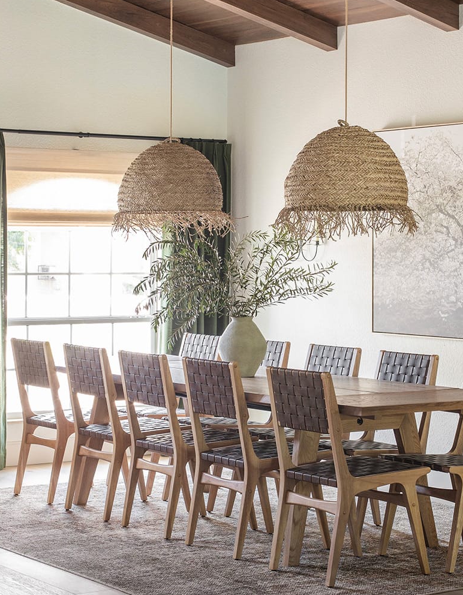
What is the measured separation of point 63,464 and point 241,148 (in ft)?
8.81

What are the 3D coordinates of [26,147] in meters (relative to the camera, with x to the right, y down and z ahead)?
(-1.42, -1.04, 7.84)

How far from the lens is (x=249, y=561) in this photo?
5199mm

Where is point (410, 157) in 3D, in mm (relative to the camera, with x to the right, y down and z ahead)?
(1135, -888, 7110)

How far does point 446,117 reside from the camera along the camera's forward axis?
22.7ft

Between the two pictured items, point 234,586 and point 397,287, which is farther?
point 397,287

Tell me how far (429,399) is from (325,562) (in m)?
0.88

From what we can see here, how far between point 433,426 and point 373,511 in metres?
1.30

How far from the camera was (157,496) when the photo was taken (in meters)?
6.83

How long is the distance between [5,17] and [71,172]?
3.78 ft

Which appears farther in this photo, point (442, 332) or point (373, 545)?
point (442, 332)

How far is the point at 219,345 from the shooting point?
624 centimetres

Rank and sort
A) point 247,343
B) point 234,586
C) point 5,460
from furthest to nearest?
1. point 5,460
2. point 247,343
3. point 234,586

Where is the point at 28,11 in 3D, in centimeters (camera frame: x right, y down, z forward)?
(-142, -200, 785)

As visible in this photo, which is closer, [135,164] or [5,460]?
[135,164]

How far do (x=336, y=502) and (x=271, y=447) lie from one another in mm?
733

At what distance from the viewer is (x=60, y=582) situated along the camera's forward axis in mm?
4838

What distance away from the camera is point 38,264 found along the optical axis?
812cm

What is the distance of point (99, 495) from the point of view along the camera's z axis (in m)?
6.81

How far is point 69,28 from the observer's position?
26.3ft

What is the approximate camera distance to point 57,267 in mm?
8201

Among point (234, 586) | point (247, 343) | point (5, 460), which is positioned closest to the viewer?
point (234, 586)

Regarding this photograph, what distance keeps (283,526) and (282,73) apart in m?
4.05
